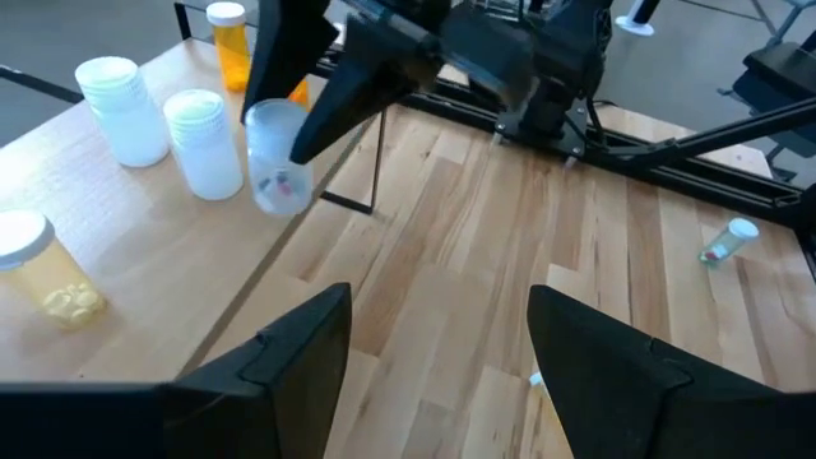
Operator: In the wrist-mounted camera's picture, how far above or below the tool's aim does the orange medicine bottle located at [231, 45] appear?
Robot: That's 83 millimetres up, gripper frame.
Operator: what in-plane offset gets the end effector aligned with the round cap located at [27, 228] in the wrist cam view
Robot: Approximately 162 millimetres left and 2 millimetres up.
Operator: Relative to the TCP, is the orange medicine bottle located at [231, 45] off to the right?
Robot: no
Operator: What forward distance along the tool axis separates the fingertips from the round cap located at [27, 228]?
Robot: Roughly 55 millimetres ahead of the tips.
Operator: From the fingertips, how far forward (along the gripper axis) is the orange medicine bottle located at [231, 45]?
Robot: 248 millimetres more.
